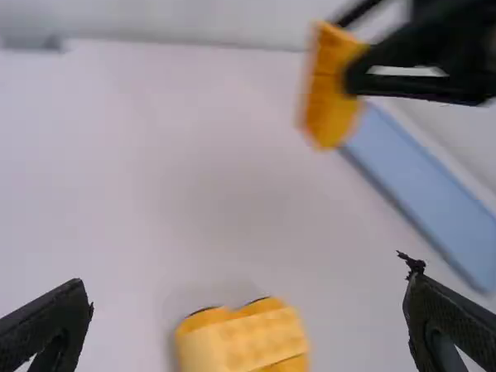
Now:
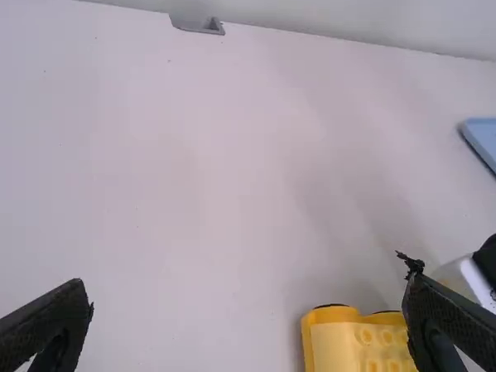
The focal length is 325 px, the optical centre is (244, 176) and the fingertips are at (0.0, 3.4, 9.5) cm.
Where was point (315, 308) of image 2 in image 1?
[188, 316]
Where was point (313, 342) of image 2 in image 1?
[188, 349]
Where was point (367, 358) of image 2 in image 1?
[238, 351]
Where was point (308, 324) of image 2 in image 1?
[182, 333]
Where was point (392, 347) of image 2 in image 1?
[261, 334]
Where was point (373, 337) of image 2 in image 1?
[242, 330]
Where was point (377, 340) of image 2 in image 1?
[246, 331]
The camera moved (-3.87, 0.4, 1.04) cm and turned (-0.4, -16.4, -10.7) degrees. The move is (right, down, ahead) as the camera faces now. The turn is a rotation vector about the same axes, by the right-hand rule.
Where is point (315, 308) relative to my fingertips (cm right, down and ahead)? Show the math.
In image 1: (188, 316)
Lens distortion: small
Corrected for the turn = (188, 316) rotated by (0.4, 16.4, 10.7) degrees = (257, 307)
Shift in x = 257 - 315 = -58 px
Pixels from centre = 257 - 244 = 13 px
Depth = (focal length * move right - pixels from centre * move ahead) / shift = (325 * (-3.87) - 13 * 1.04) / (-58) = (-1257.75 - 13.52) / (-58) = -1271.27 / (-58) = 21.9 cm
Right of the camera = (x - centre x) * depth / focal length = (315 - 244) * 21.9 / 325 = 4.8 cm
Down from the camera = (y - centre y) * depth / focal length = (308 - 176) * 21.9 / 325 = 8.9 cm
Offset = (right, down, depth) - fingertips = (4.8, 8.9, 21.9) - (0.0, 3.4, 9.5) = (4.8, 5.5, 12.4) cm
Between the fingers? no
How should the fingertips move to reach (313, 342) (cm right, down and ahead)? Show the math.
In image 1: (188, 349)
Lens distortion: small
Corrected for the turn = (188, 349) rotated by (0.4, 16.4, 10.7) degrees = (251, 338)
Shift in x = 251 - 313 = -62 px
Pixels from centre = 251 - 244 = 7 px
Depth = (focal length * move right - pixels from centre * move ahead) / shift = (325 * (-3.87) - 7 * 1.04) / (-62) = (-1257.75 - 7.28) / (-62) = -1265.03 / (-62) = 20.4 cm
Right of the camera = (x - centre x) * depth / focal length = (313 - 244) * 20.4 / 325 = 4.3 cm
Down from the camera = (y - centre y) * depth / focal length = (342 - 176) * 20.4 / 325 = 10.4 cm
Offset = (right, down, depth) - fingertips = (4.3, 10.4, 20.4) - (0.0, 3.4, 9.5) = (4.3, 7.0, 10.9) cm
Between the fingers? no
